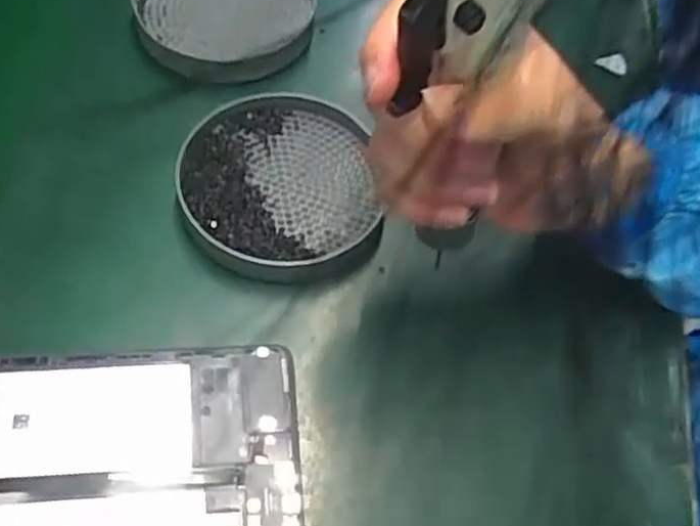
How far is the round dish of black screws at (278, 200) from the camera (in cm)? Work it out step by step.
Endpoints: (175, 194), (376, 194)
Actual span ≈ 11.3 cm
Span in the image = 376 - 175 = 201 px
Focal length ≈ 720 px
Depth = focal length × actual span / span in the image = 720 × 11.3 / 201 = 40.5 cm
